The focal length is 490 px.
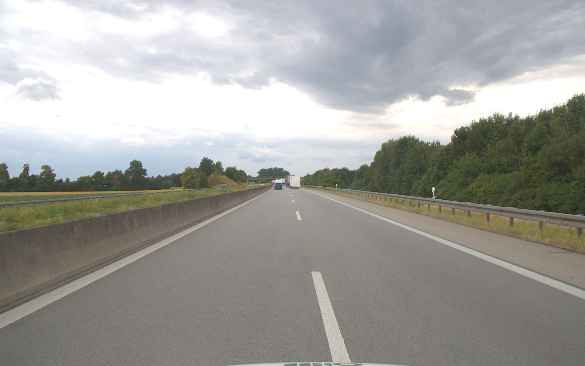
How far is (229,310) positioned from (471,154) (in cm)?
7656

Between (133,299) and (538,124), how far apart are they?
69713 millimetres

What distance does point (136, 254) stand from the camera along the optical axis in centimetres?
1036

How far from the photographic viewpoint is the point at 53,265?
7.45m

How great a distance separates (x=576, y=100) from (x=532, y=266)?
7294cm

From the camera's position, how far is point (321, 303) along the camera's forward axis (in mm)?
6257

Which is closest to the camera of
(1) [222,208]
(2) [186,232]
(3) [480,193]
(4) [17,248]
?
(4) [17,248]

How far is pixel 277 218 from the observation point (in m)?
20.7

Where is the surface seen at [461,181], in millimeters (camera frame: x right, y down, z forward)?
(25525, 259, 76534)

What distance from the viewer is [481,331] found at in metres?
5.05

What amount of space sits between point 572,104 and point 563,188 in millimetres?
29276

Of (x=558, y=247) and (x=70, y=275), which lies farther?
(x=558, y=247)

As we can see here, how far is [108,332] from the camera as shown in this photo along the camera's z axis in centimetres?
503

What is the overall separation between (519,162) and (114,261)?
67.8 meters

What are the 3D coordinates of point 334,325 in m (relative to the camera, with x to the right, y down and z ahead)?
(0.40, 1.50, 5.32)

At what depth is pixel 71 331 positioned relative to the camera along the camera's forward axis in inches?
197

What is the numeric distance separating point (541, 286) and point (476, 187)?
66240 millimetres

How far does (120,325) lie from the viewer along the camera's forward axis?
5250 millimetres

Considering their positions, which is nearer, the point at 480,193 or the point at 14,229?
the point at 14,229

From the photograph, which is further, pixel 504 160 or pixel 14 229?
pixel 504 160

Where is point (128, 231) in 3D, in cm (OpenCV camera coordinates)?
(-384, 110, 1116)

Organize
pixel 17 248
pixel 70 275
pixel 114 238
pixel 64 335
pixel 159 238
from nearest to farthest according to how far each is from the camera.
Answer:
pixel 64 335 < pixel 17 248 < pixel 70 275 < pixel 114 238 < pixel 159 238

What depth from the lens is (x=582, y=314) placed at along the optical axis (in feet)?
19.2
